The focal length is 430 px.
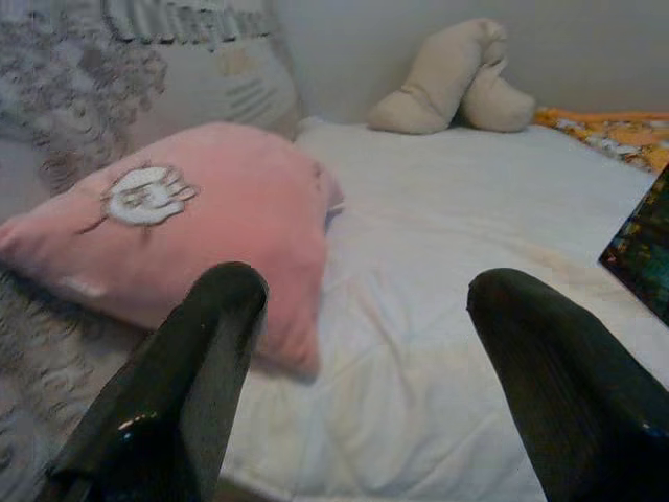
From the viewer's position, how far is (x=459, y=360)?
15.40 inches

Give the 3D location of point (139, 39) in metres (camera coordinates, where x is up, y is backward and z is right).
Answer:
(0.275, -0.545, -0.258)

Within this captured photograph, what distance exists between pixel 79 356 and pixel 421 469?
295 mm

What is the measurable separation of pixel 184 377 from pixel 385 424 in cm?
32.4

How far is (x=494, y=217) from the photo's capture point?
0.682 metres

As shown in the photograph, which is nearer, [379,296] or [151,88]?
[379,296]

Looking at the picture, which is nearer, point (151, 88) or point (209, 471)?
point (209, 471)

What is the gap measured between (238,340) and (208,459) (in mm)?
23

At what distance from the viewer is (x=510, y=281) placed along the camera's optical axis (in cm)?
9.3

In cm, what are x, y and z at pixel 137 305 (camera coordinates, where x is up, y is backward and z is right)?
(-4.5, -35.2, -16.7)

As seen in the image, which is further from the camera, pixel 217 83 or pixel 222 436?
pixel 217 83

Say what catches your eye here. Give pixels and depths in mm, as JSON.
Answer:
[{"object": "pink pillow", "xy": [200, 220], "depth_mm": 370}]

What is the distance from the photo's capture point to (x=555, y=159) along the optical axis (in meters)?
0.980

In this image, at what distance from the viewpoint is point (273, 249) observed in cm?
38.0

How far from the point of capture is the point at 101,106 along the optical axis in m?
0.472

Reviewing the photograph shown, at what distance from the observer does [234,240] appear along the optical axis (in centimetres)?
36.8

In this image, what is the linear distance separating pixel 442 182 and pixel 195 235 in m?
0.587

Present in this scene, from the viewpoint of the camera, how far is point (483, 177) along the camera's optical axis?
0.863 metres
